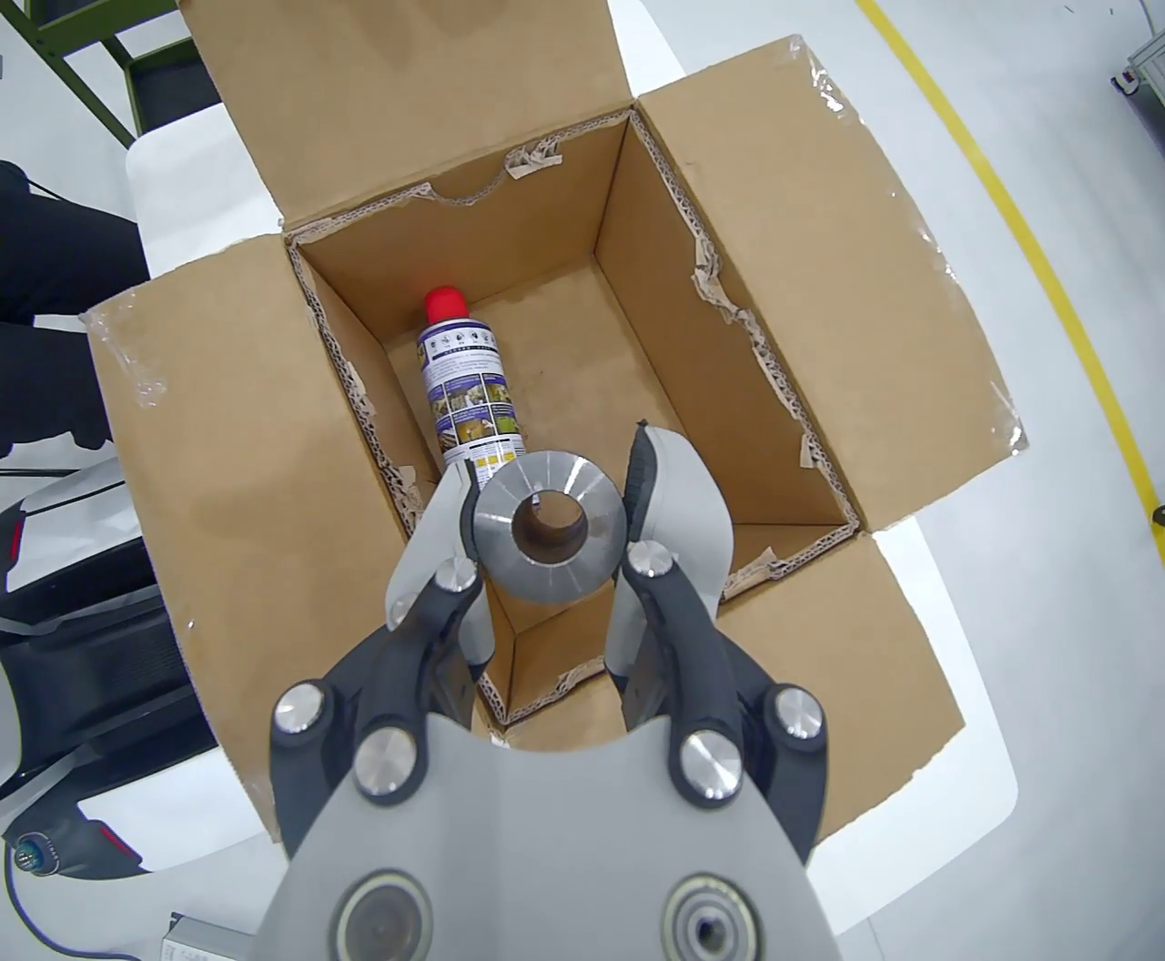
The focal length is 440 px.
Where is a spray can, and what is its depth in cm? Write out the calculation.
Pixel: (470, 381)
Endpoints: (426, 393), (503, 373)
Apparent span = sqrt((503 - 426)^2 + (393 - 373)^2) = 80 px
Real span ≈ 6.1 cm
Distance = focal length * real span / apparent span = 440 * 6.1 / 80 = 33.5 cm
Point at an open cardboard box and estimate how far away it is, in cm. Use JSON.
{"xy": [728, 226], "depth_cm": 25.3}
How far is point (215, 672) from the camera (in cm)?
20.5
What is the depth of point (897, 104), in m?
1.276
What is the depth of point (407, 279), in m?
0.324
